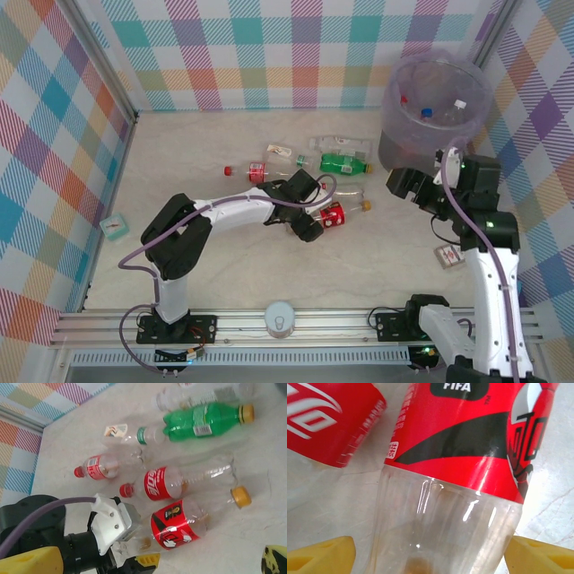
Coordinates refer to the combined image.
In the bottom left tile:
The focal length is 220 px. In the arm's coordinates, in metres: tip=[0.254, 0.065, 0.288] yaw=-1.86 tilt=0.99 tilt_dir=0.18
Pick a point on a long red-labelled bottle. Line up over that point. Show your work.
Long red-labelled bottle: pixel (166, 482)
Spot straight below the gripper: (274, 559)
Offset right in the image ≈ -0.138 m
Offset up in the image ≈ 0.126 m
Image right, in the arm's axes = (cos(yaw), sin(yaw)) = (cos(-1.86), sin(-1.86)) = (-0.285, -0.958)
Image up, in the arm's axes = (-sin(yaw), cos(yaw)) = (0.958, -0.285)
Move = offset right × image right + offset up × image up = -0.138 × (-0.285, -0.958) + 0.126 × (0.958, -0.285) = (0.160, 0.096) m
Goal = tip + move = (0.254, 0.065) + (0.160, 0.096) = (0.414, 0.161) m
Length of the move = √(0.160² + 0.096²) = 0.187 m
Lined up before moving (within 0.02 m)? 0.187 ≥ 0.02, so no
